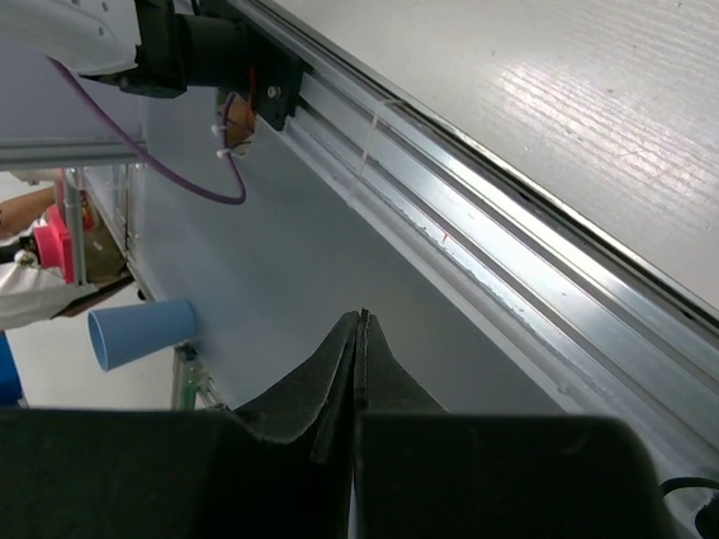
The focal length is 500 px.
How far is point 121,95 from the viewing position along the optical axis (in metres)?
0.739

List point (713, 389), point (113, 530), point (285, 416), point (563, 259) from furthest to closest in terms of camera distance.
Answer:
point (563, 259)
point (713, 389)
point (285, 416)
point (113, 530)

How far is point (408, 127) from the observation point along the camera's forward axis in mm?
350

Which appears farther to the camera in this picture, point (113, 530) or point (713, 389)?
point (713, 389)

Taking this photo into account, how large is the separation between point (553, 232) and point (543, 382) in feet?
0.308

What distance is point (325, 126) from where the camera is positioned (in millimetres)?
424

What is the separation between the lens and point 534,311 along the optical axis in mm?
299

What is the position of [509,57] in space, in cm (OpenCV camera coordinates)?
(8.6, -12.2, 28.1)

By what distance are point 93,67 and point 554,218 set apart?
13.77 inches

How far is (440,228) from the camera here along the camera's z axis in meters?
0.345

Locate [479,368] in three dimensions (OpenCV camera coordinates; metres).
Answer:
(0.083, 0.068, 0.340)

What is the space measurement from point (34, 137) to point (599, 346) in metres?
0.752

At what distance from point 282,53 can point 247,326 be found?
322 millimetres

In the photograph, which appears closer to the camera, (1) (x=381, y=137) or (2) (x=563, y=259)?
(2) (x=563, y=259)

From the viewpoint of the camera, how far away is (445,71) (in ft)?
1.040

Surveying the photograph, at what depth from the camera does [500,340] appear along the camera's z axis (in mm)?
323

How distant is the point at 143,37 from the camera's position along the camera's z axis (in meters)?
0.386

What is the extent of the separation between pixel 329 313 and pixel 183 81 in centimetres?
24.4

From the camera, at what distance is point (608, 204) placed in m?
0.253

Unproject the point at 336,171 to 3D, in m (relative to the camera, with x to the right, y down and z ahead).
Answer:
(-0.019, -0.083, 0.422)

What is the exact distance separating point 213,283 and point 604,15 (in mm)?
556

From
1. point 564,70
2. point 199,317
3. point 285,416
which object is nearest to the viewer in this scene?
point 285,416

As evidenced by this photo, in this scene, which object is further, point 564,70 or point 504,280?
point 504,280
